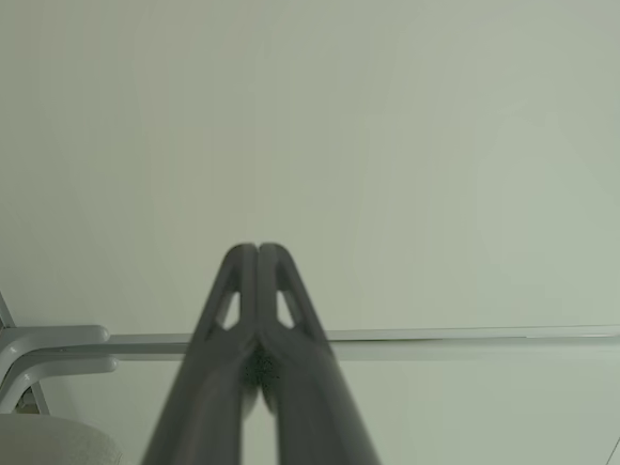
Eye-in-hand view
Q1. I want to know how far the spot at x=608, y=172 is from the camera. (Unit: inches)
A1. I'd say 29.9 inches.

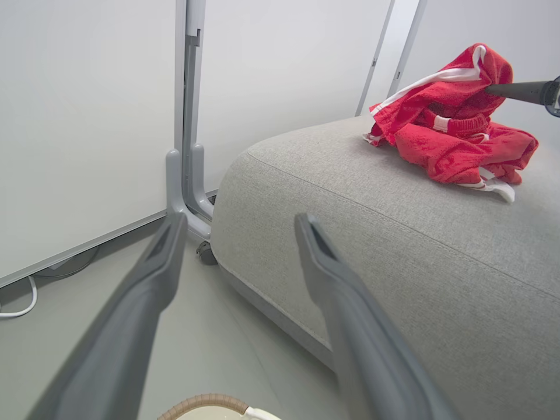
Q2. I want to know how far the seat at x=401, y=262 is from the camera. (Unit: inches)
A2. I'd say 13.4 inches.

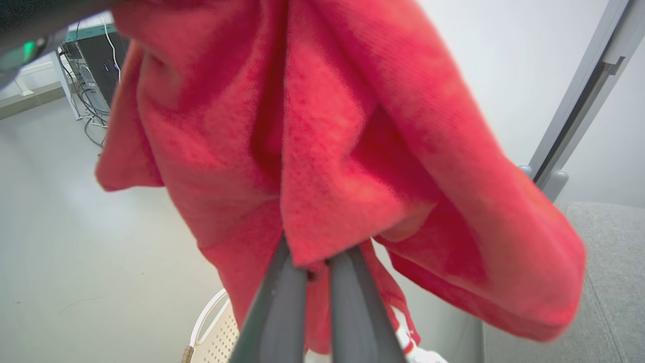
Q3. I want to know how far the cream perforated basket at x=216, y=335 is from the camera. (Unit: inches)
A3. I'd say 17.3 inches.

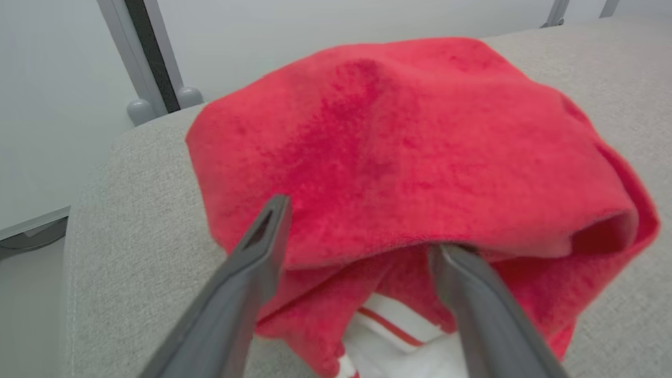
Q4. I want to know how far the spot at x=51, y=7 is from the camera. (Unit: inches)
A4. I'd say 17.8 inches.

